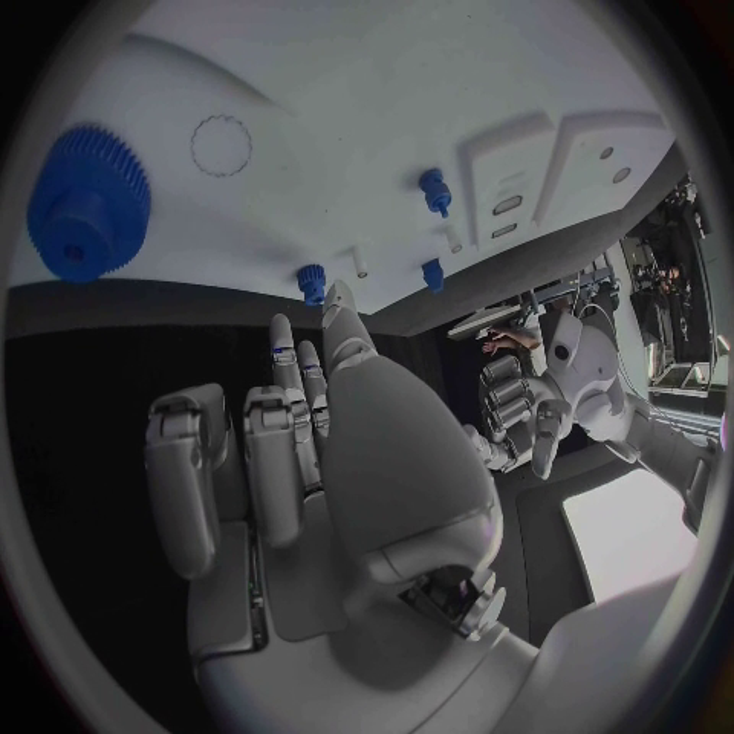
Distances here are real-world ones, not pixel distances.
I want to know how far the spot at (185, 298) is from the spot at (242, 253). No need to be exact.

69 mm

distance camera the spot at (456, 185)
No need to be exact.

98 mm

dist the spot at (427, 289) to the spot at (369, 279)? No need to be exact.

132 mm

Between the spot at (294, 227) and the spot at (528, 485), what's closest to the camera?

the spot at (294, 227)

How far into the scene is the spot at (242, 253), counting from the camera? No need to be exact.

103 mm

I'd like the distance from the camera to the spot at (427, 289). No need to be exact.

288 mm

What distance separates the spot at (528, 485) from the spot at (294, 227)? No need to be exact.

3251 mm

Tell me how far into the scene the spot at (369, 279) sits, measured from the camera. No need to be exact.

194 mm

